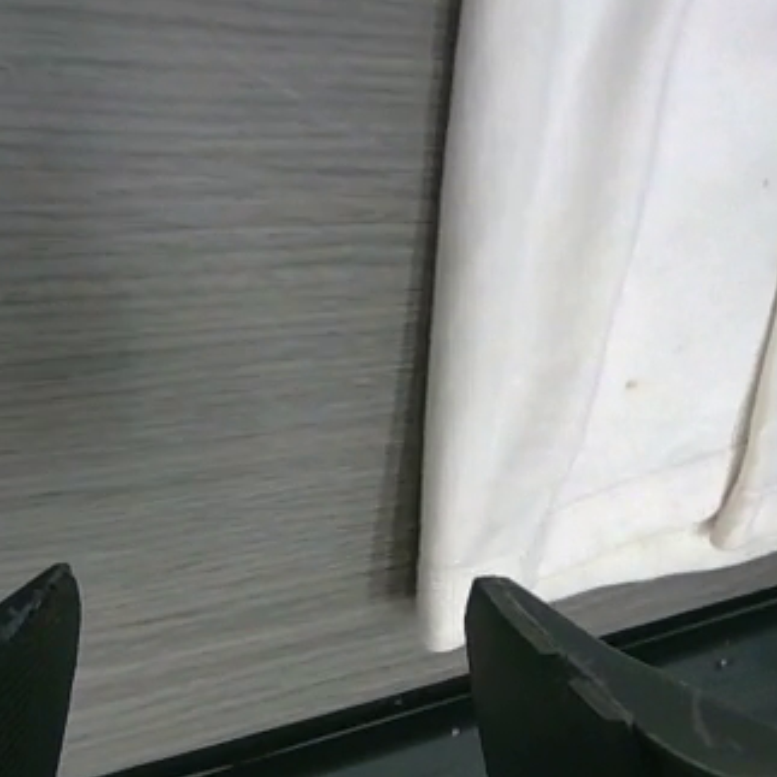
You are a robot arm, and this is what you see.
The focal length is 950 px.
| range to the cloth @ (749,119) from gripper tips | 19.1cm. |
